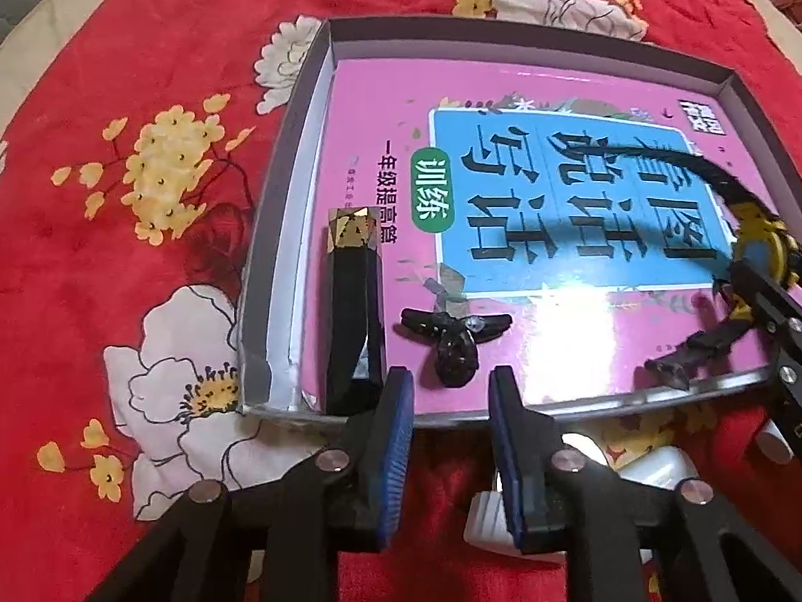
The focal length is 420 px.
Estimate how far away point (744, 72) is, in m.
0.309
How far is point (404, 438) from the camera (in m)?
0.098
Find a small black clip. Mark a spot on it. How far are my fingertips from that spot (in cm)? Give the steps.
Where the fingertips would meet: pixel (453, 380), depth ≈ 13.1 cm
Small black clip: pixel (457, 334), depth ≈ 15.6 cm
Forward = object depth - fingertip depth = 15.6 - 13.1 = 2.5 cm
Right of the fingertips ≈ 0.1 cm
Down from the fingertips ≈ -1.1 cm
Distance = √(forward² + right² + down²) = √(2.5² + 0.1² + (-1.1)²) = 2.7 cm
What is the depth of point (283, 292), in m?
0.163
